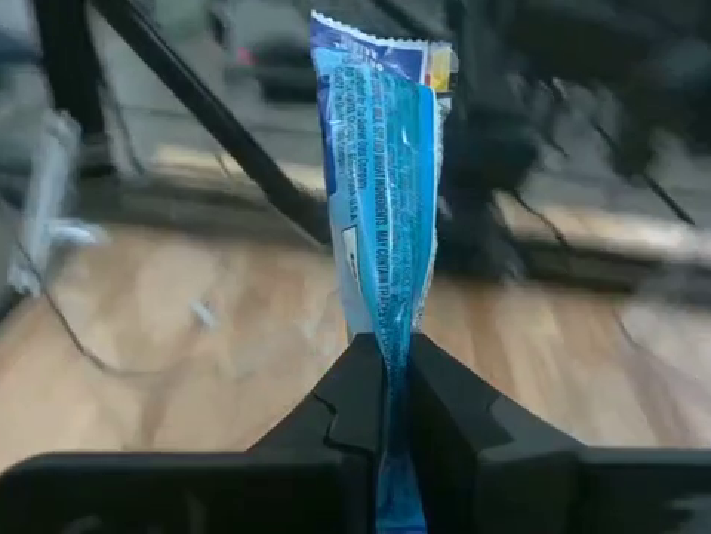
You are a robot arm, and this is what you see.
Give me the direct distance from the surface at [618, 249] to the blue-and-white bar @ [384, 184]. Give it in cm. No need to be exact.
approx. 55 centimetres
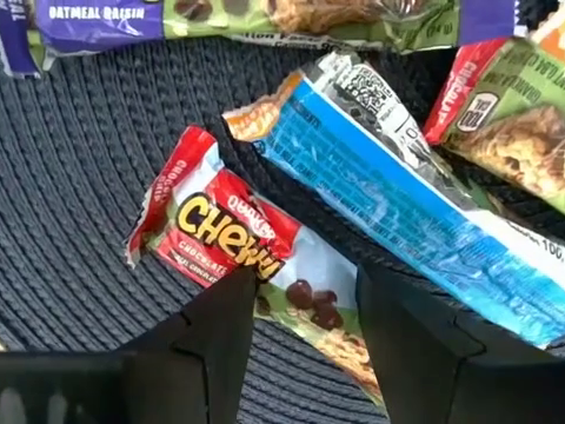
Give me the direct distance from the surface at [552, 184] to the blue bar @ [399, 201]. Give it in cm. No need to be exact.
approx. 4 centimetres
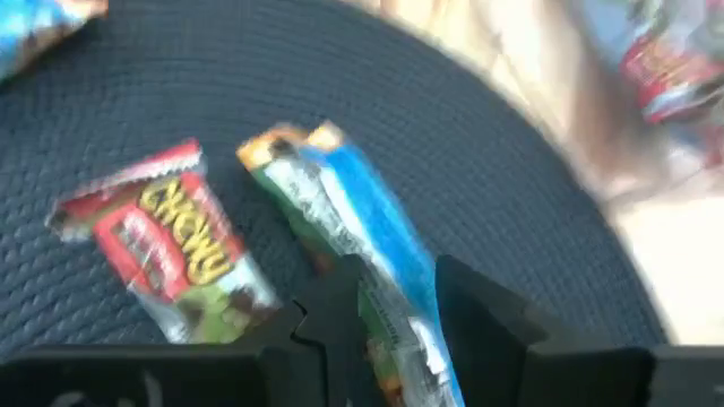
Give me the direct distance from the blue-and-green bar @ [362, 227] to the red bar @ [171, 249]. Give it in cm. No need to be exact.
approx. 6 centimetres
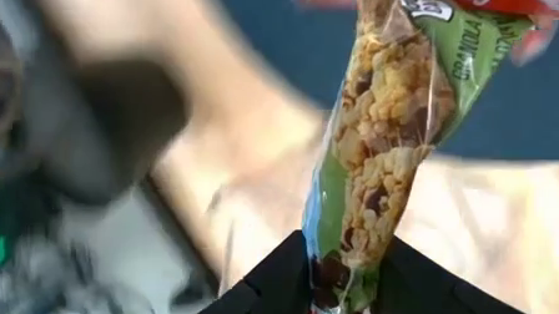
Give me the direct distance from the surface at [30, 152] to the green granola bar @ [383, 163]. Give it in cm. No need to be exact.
approx. 30 centimetres
